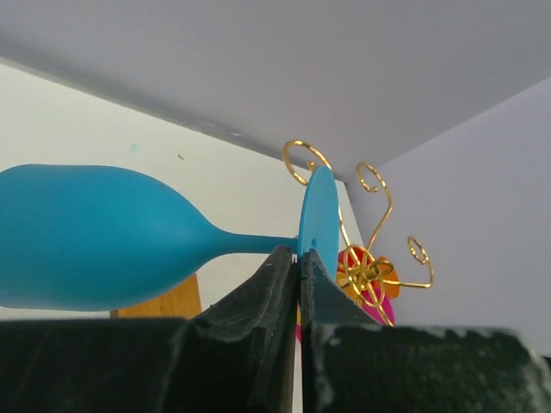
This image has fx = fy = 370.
distance from camera to the point at column 228, row 32? Use a full sentence. Answer: The point at column 228, row 32 is at a depth of 572 mm.
Work out how far the point at column 424, row 21 is from the camera's viewpoint. Use a full sentence. Answer: The point at column 424, row 21 has a depth from the camera of 614 mm.
distance camera the point at column 120, row 34
Use a full sentence. Answer: The point at column 120, row 34 appears at a camera distance of 546 mm.
What distance separates the point at column 424, row 21 from the point at column 507, row 312? Use a full sentence. Answer: distance from the point at column 424, row 21 to the point at column 507, row 312 is roughly 664 mm
distance from camera to the point at column 507, row 312? Use a full sentence. Answer: The point at column 507, row 312 lies at roughly 816 mm from the camera.
How far away does the point at column 205, row 244 sit from the point where this was shot? Use a full sentence. Answer: Along the camera's viewing axis, the point at column 205, row 244 is 155 mm out.
